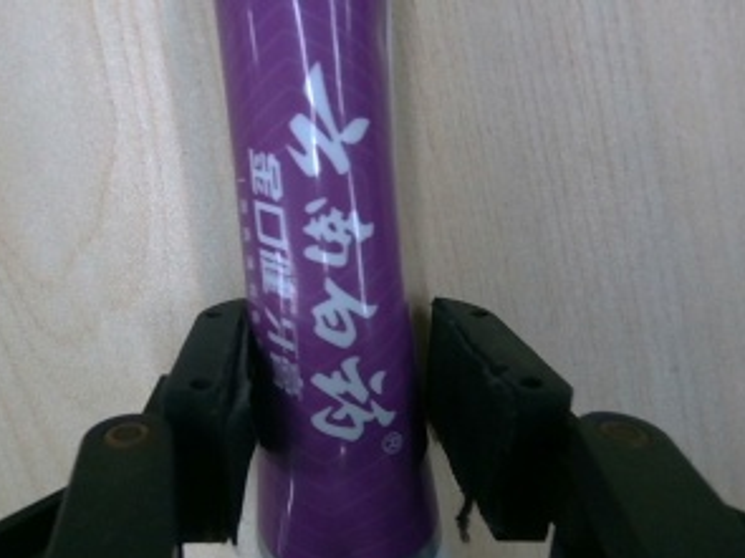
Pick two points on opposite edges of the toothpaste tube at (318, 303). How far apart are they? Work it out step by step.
Actual span ≈ 2.3 cm
Edges: (251, 308), (402, 297)
Span in pixels = √((402 - 251)² + (308 - 297)²) = 151 px
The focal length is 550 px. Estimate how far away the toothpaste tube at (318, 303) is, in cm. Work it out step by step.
Depth = focal length · actual span / span in pixels = 550 · 2.3 / 151 = 8.4 cm
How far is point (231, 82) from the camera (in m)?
0.081
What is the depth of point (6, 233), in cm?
11.2
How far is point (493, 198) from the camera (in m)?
0.108
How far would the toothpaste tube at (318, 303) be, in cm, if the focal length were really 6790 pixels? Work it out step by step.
Depth = focal length · actual span / span in pixels = 6790 · 2.3 / 151 = 103.4 cm
